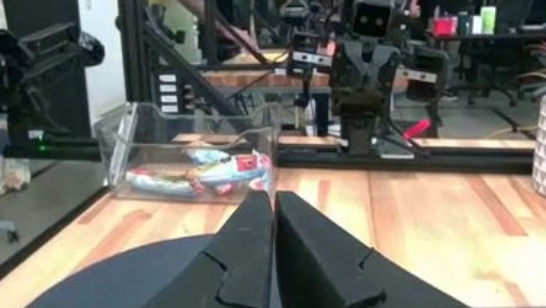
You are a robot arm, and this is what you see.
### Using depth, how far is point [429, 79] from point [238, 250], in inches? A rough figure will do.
Approximately 22 in

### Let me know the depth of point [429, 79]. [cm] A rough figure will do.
Approximately 58 cm

